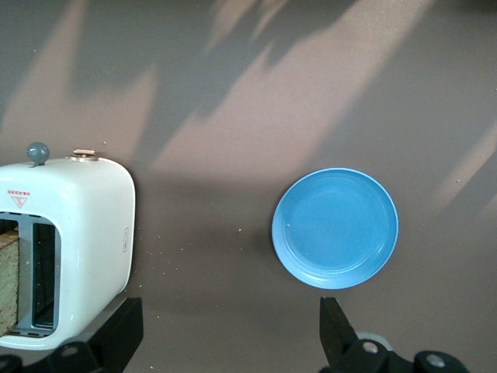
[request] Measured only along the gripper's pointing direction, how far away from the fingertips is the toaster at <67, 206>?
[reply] approximately 168 millimeters
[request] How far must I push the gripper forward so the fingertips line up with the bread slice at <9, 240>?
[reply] approximately 166 millimeters
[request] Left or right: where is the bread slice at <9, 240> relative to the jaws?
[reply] left
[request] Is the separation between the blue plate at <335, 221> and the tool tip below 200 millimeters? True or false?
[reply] false
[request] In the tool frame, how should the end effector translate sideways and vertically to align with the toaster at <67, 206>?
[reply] 192 millimeters to the left and 29 millimeters up
